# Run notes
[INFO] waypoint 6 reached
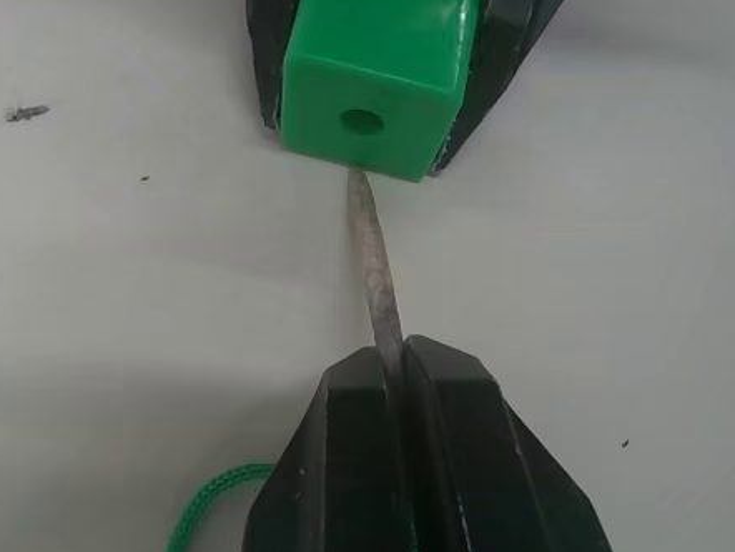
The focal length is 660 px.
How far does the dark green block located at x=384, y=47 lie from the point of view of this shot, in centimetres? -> 10.1 cm
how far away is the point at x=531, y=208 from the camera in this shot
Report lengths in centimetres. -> 12.7 cm
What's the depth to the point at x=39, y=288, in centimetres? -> 10.8 cm
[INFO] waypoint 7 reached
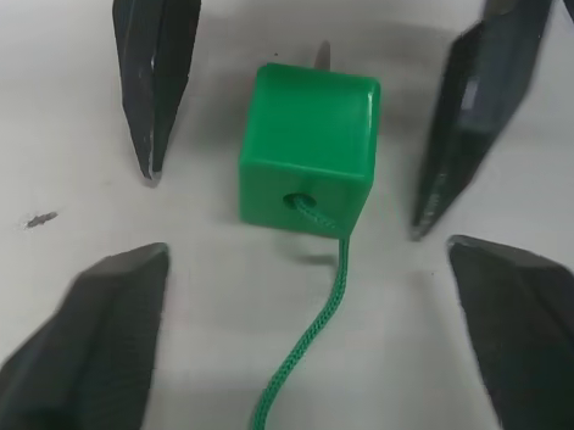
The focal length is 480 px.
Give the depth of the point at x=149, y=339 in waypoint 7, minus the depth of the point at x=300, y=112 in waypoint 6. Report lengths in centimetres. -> -3.3 cm
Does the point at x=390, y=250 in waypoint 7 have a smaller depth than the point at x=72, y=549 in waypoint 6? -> no
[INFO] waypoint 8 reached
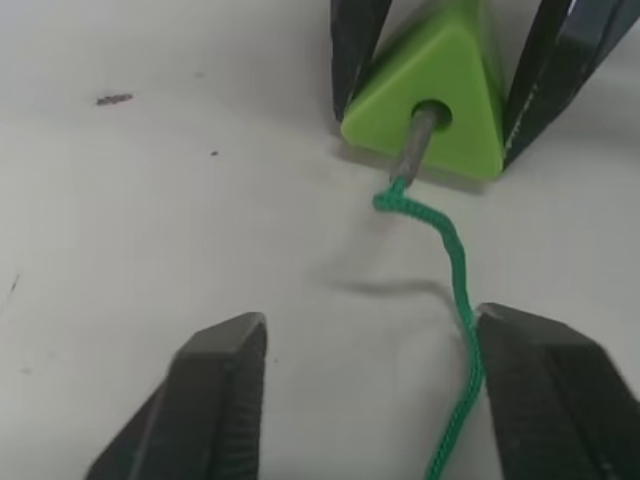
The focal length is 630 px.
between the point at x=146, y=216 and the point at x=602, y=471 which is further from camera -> the point at x=146, y=216
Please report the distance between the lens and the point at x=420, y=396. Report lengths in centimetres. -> 10.4 cm
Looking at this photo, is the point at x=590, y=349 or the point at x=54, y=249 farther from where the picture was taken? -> the point at x=54, y=249
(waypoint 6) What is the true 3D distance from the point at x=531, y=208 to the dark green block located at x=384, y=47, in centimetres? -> 4.5 cm
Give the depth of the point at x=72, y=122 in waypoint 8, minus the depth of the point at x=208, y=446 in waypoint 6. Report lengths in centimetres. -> 2.6 cm
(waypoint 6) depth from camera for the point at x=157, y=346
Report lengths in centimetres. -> 10.8 cm
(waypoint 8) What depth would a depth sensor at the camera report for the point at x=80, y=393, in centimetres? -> 10.0 cm
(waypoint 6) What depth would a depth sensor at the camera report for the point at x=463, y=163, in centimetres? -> 12.9 cm
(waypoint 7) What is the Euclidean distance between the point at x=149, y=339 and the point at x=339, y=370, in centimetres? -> 4.5 cm
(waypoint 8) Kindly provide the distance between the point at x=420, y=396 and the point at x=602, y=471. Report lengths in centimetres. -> 4.6 cm
